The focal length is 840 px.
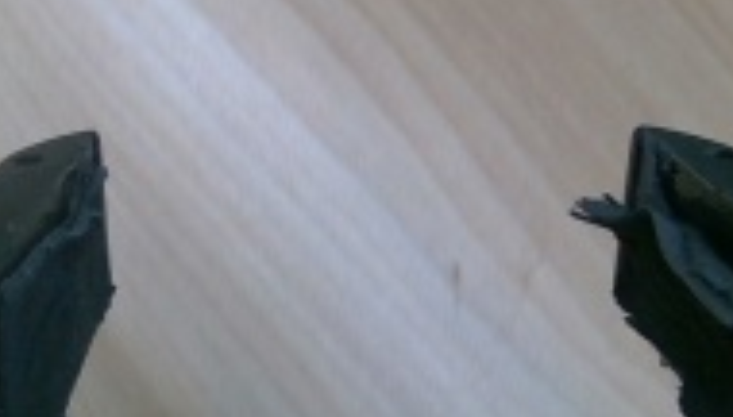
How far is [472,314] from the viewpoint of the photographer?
0.188 meters

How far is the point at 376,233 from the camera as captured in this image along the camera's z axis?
186 millimetres

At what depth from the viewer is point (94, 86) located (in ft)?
0.560

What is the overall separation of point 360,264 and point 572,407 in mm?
56

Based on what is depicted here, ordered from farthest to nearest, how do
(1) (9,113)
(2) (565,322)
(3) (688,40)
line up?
(3) (688,40)
(2) (565,322)
(1) (9,113)

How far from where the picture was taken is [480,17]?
214mm

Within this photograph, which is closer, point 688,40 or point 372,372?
point 372,372

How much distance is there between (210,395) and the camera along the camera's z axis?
16.2cm

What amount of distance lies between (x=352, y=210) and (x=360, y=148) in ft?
0.049

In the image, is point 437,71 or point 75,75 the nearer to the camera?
point 75,75

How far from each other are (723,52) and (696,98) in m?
0.021

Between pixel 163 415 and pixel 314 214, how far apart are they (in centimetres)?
5.1

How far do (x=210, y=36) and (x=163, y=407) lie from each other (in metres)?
0.080

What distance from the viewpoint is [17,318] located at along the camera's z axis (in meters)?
0.069

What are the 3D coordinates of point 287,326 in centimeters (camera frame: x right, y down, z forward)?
(-1.6, 2.3, 17.2)

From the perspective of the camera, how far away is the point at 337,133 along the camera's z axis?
189 millimetres

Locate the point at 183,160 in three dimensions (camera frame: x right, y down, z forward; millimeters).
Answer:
(-39, -10, 174)

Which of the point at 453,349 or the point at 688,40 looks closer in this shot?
the point at 453,349

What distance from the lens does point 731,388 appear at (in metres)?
0.081

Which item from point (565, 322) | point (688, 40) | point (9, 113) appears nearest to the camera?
point (9, 113)

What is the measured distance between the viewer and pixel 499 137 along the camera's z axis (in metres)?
0.205

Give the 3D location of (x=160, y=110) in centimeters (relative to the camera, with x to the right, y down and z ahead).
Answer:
(-4.4, -2.1, 17.5)

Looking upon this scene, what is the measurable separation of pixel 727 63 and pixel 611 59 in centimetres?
4.0
